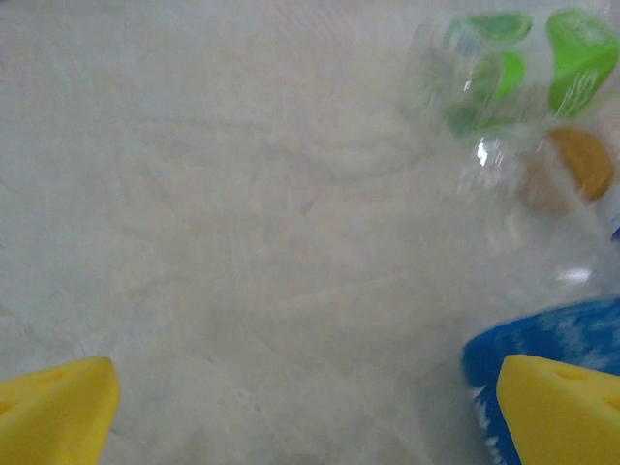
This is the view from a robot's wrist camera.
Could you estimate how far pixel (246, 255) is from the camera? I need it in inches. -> 7.1 in
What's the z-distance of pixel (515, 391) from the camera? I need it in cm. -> 8.7 cm
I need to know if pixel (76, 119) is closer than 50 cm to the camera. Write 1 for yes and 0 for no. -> 1
